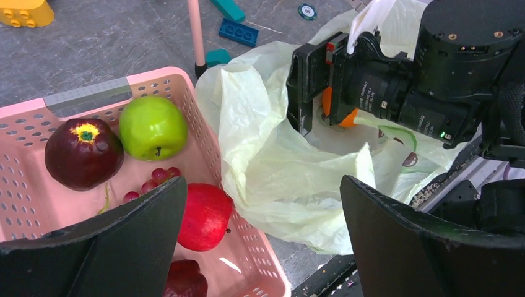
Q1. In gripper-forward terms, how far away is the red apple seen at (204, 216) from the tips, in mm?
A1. 44 millimeters

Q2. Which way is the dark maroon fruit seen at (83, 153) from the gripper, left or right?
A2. left

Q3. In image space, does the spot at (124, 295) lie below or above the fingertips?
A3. below

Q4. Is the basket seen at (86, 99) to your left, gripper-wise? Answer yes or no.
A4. yes

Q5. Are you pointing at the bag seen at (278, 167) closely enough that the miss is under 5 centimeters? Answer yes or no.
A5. no

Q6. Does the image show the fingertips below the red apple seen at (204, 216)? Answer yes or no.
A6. no

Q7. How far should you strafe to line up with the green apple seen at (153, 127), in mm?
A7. 122 millimeters to the left

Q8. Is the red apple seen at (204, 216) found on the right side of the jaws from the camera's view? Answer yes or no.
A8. no

